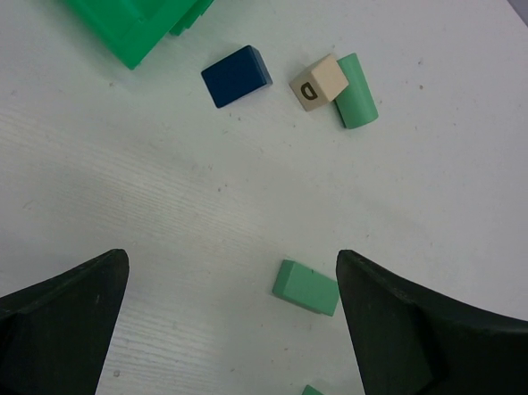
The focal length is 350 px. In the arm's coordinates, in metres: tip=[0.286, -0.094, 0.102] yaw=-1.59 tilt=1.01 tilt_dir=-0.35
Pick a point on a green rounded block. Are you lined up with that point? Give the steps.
Green rounded block: pixel (356, 92)
Spot straight below the gripper: (164, 263)
Gap right in the image: about 0.150 m
Gap up in the image: about 0.143 m
Image right, in the arm's axes = (cos(yaw), sin(yaw)) = (cos(-1.59), sin(-1.59)) = (-0.019, -1.000)
Image up, in the arm's axes = (-sin(yaw), cos(yaw)) = (1.000, -0.019)
Move = gap right * image right + gap up * image up = 0.150 * (-0.019, -1.000) + 0.143 * (1.000, -0.019) = (0.140, -0.153) m
Goal = tip + move = (0.286, -0.094) + (0.140, -0.153) = (0.426, -0.247) m
Length of the move = sqrt(0.140^2 + (-0.153)^2) = 0.207 m
Lined up (within 0.02 m)? 0.207 >= 0.02, so no
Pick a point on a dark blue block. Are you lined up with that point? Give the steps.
Dark blue block: pixel (236, 76)
Spot straight below the gripper: (164, 263)
Gap right in the image: about 0.042 m
Gap up in the image: about 0.135 m
Image right, in the arm's axes = (cos(yaw), sin(yaw)) = (cos(-1.59), sin(-1.59)) = (-0.019, -1.000)
Image up, in the arm's axes = (-sin(yaw), cos(yaw)) = (1.000, -0.019)
Move = gap right * image right + gap up * image up = 0.042 * (-0.019, -1.000) + 0.135 * (1.000, -0.019) = (0.134, -0.045) m
Goal = tip + move = (0.286, -0.094) + (0.134, -0.045) = (0.420, -0.139) m
Length of the move = sqrt(0.134^2 + (-0.045)^2) = 0.141 m
Lined up (within 0.02 m)? 0.141 >= 0.02, so no
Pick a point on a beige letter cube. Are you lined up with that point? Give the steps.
Beige letter cube: pixel (319, 82)
Spot straight below the gripper: (164, 263)
Gap right in the image: about 0.111 m
Gap up in the image: about 0.142 m
Image right, in the arm's axes = (cos(yaw), sin(yaw)) = (cos(-1.59), sin(-1.59)) = (-0.019, -1.000)
Image up, in the arm's axes = (-sin(yaw), cos(yaw)) = (1.000, -0.019)
Move = gap right * image right + gap up * image up = 0.111 * (-0.019, -1.000) + 0.142 * (1.000, -0.019) = (0.140, -0.114) m
Goal = tip + move = (0.286, -0.094) + (0.140, -0.114) = (0.426, -0.208) m
Length of the move = sqrt(0.140^2 + (-0.114)^2) = 0.181 m
Lined up (within 0.02 m)? 0.181 >= 0.02, so no
